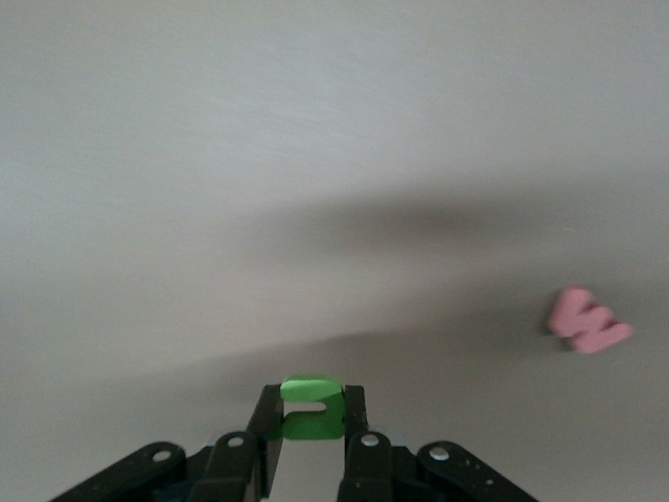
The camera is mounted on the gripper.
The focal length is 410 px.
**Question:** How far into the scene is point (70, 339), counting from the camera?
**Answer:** Looks like 0.230 m.

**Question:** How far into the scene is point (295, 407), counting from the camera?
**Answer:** Looks like 0.155 m.

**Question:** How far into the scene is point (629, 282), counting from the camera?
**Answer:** Looks like 0.199 m.

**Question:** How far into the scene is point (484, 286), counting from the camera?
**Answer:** Looks like 0.205 m.

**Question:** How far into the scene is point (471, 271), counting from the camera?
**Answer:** Looks like 0.204 m.

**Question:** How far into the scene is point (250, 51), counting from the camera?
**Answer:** Looks like 0.188 m.

